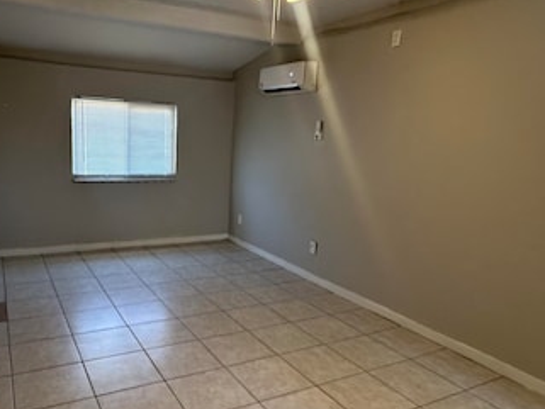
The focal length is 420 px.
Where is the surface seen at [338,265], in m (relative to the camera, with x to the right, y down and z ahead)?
(0.55, 0.55, 3.85)

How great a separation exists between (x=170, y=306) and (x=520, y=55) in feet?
9.42

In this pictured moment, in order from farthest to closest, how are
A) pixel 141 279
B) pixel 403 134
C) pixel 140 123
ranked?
pixel 140 123, pixel 141 279, pixel 403 134

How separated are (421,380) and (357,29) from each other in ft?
8.65

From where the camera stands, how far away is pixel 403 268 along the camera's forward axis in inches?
131

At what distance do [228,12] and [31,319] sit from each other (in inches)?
114

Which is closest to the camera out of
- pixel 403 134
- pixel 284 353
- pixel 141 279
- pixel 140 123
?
pixel 284 353

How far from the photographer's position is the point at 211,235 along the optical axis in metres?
5.39

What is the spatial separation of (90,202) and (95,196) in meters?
0.10

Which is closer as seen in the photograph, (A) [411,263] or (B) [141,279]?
(A) [411,263]

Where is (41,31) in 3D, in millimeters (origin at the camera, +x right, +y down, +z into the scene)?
(-2093, -1552, 3531)

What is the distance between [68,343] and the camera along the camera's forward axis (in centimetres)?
257

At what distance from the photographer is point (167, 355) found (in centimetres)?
256

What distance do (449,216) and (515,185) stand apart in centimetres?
46

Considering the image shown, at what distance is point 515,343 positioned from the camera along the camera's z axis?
8.90 ft

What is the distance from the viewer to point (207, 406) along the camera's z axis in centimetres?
213

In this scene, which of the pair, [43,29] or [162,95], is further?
[162,95]

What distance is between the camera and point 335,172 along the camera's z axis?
3.82m

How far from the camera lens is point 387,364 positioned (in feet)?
9.05

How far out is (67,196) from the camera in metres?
4.35

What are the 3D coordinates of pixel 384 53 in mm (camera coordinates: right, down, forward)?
(808, -1141, 3335)

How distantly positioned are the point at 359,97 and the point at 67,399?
9.81 feet
